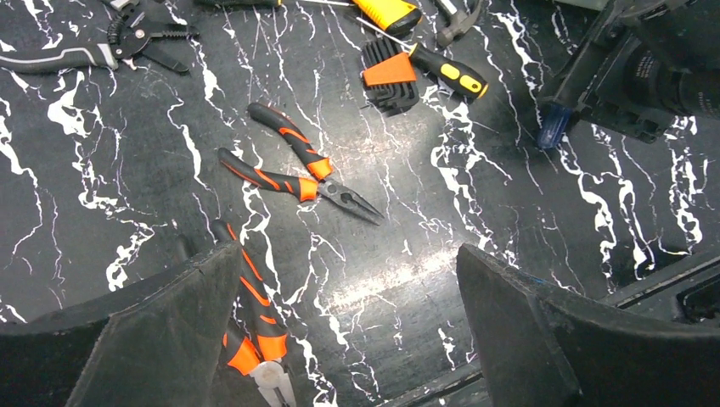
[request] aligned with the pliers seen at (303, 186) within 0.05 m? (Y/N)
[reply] N
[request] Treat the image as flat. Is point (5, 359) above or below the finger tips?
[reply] In the image, point (5, 359) is below the finger tips.
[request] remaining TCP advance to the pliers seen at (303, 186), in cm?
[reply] Close to 14.3 cm.
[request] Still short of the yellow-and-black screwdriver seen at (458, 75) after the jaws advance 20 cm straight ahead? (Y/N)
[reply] Y
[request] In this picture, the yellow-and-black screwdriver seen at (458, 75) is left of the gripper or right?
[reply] It's right for the yellow-and-black screwdriver seen at (458, 75).
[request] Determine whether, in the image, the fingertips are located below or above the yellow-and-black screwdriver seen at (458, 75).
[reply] The fingertips appear below the yellow-and-black screwdriver seen at (458, 75) in the image.
